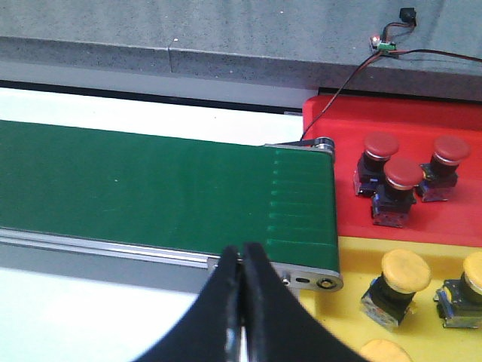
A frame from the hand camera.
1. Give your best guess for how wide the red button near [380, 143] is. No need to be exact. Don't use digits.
Four centimetres
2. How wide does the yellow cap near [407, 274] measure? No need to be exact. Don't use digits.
Four centimetres
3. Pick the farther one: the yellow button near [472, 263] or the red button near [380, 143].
The red button
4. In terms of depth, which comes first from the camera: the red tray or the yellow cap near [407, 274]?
The yellow cap
